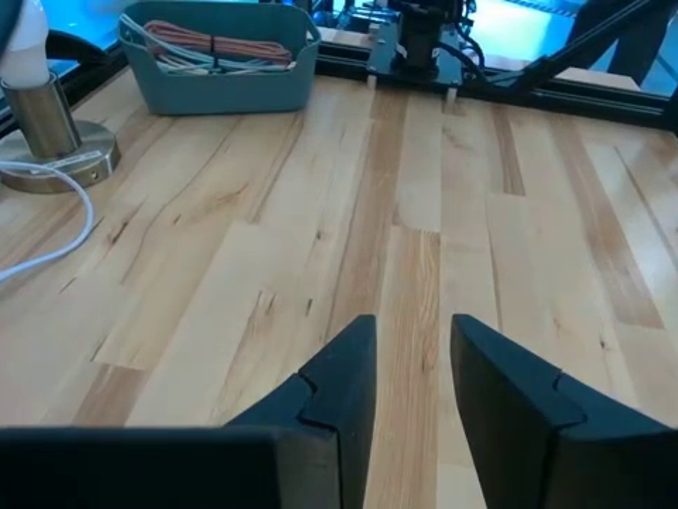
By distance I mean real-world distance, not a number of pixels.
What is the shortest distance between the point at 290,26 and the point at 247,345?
1.570 feet

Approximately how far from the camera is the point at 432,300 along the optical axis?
1.385 ft

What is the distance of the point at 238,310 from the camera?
406mm

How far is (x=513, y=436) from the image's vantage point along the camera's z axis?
0.069m

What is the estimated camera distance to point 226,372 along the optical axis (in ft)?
1.165

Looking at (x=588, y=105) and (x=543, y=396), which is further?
(x=588, y=105)

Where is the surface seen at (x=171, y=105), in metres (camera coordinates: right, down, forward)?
(-0.205, -0.184, 0.582)

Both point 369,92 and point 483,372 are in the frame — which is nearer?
point 483,372

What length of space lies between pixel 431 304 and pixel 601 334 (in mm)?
155

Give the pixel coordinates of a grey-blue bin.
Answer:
[218,64]

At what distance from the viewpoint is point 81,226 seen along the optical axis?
464 mm

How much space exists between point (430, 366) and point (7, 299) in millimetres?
354

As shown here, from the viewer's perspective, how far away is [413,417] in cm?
33.1

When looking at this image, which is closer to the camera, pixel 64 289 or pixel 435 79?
pixel 64 289

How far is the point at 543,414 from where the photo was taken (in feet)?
0.197

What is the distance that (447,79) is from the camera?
68.3cm

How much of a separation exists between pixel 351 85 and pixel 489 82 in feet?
0.738

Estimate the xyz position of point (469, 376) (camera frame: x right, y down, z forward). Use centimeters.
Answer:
(2.6, 2.5, 9.0)
